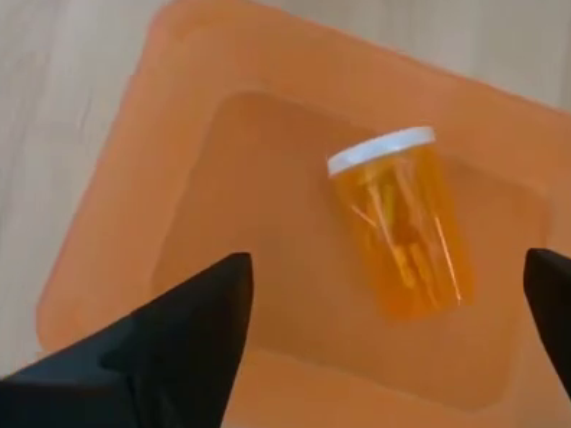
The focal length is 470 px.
How far back from the lens is the white cap near (x=413, y=137)? Give it in centimeters. Just the number. 17.7
does the gripper's pointing line pass within 3 centimetres of the white cap near (x=413, y=137)
(yes/no) yes
How far left/right must the TCP travel to sit in line with the orange bin near (x=261, y=90)? Give it in centimeters. Just the number. Use signs: + is right. -5.2
